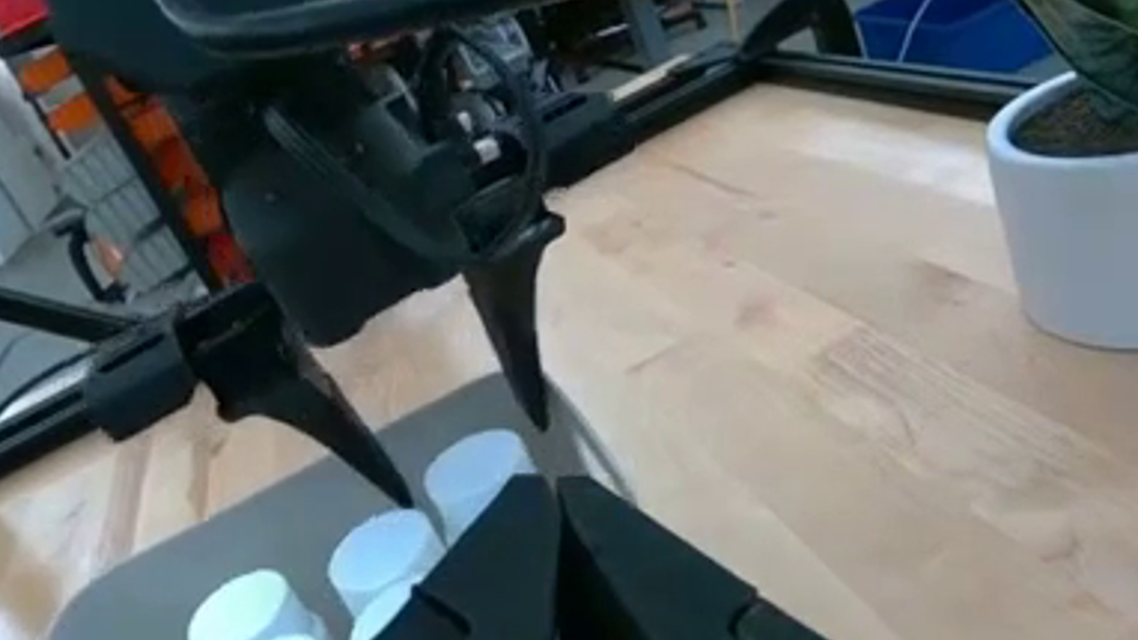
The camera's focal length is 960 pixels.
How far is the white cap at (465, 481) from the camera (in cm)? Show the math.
Real size ≈ 3.6 cm
Edges: (436, 508), (516, 437)
Size in pixels = √((516 − 436)² + (508 − 437)²) = 107 px
Distance from the camera = focal length × real size / size in pixels = 960 × 3.6 / 107 = 32.3 cm
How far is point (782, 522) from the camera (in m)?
0.340
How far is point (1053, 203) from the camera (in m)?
0.326
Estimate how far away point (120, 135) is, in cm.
286.6
